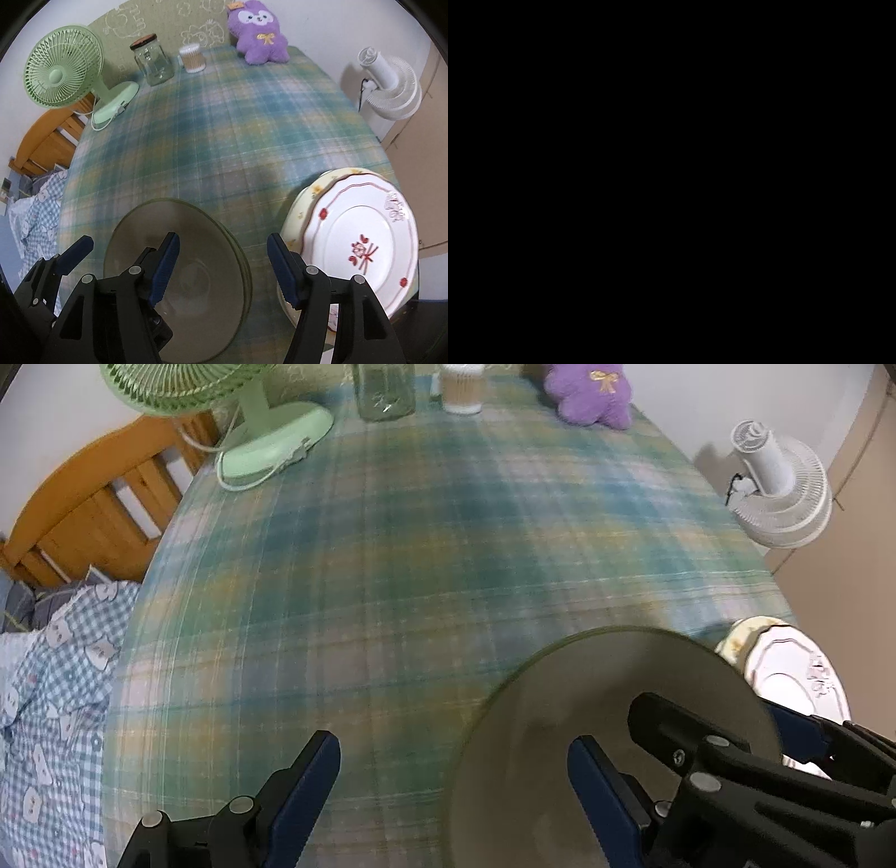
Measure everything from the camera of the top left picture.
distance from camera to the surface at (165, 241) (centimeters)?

10.0 centimeters

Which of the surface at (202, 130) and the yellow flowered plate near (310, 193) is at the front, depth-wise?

the yellow flowered plate near (310, 193)

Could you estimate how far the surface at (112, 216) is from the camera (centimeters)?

24.6 centimeters

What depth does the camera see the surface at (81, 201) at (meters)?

0.274 meters

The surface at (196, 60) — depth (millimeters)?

334 millimeters

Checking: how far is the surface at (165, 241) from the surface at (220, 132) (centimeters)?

21.3 centimeters

